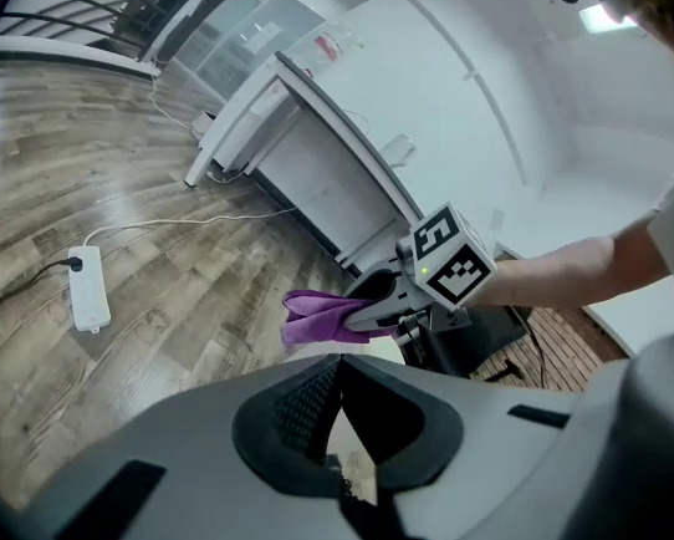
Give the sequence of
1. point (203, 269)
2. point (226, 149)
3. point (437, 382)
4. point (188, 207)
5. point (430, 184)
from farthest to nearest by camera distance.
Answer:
point (430, 184) → point (226, 149) → point (188, 207) → point (203, 269) → point (437, 382)

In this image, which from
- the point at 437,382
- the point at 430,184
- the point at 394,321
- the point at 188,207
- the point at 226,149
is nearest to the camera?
the point at 437,382

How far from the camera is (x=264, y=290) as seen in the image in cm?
80.9

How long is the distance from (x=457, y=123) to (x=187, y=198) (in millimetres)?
1982

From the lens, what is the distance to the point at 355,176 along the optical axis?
1434 millimetres

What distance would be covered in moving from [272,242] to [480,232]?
76.33 inches

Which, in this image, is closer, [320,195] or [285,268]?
[285,268]

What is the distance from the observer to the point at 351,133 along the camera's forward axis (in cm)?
67.4

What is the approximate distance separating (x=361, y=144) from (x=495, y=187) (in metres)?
1.629

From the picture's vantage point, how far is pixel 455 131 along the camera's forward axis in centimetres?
120.4

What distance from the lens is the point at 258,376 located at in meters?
0.080

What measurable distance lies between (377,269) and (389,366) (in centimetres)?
18.6

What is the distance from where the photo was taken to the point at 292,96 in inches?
34.00

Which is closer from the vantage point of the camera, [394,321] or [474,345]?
[394,321]

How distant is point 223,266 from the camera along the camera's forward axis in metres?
0.694

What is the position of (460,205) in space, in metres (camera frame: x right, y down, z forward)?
(1.154, -0.592, 1.518)

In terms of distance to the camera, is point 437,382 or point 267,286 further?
point 267,286

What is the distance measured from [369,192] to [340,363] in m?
1.586

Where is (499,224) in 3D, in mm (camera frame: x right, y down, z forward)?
(1699, -463, 1581)

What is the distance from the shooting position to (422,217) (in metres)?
0.831

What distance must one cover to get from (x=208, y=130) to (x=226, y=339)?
1349 mm

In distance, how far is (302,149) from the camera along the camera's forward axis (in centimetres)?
132.9

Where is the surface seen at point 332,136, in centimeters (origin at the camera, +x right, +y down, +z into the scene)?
(-3.6, -103.3, 126.9)
